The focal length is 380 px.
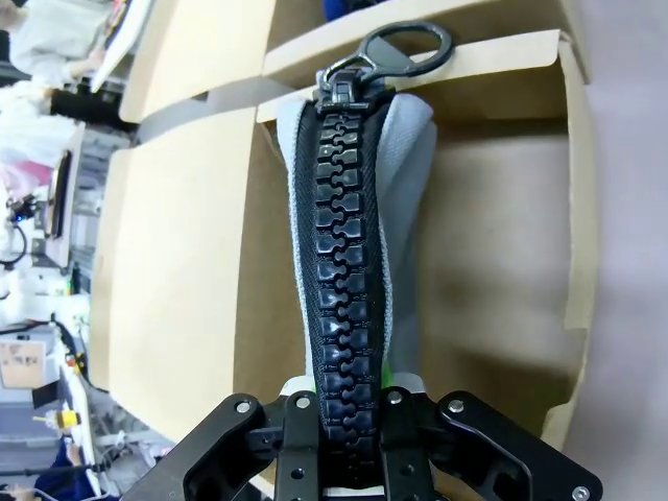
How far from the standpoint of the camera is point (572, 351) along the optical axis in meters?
0.171

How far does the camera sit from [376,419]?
95mm

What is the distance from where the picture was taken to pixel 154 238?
0.920 feet

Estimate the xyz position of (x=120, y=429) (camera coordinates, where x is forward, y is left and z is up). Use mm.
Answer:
(1536, 1050, -837)

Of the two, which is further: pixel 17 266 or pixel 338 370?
pixel 17 266

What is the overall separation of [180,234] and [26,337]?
241.2 cm

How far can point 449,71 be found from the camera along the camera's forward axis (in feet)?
0.455

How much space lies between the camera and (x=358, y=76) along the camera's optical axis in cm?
12.9

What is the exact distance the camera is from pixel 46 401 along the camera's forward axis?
1.732 meters

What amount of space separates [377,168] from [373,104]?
2.4cm

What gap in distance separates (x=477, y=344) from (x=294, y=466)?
6.27 inches

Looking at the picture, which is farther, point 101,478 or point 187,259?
point 101,478

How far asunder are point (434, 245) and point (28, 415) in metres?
5.076

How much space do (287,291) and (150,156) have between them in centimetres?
17.5

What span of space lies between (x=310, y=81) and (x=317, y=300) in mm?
171

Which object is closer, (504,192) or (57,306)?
(504,192)

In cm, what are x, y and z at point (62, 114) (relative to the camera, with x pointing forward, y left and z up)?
(264.8, 246.6, 131.0)

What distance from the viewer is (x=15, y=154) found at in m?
2.481

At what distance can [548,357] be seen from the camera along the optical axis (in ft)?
0.594

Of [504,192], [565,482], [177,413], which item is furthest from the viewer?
[177,413]

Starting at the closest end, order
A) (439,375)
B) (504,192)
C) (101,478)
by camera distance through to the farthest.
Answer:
(504,192), (439,375), (101,478)

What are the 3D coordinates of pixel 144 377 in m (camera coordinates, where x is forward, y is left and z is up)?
(0.274, 0.155, -0.096)

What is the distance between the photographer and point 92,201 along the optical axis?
1749 millimetres
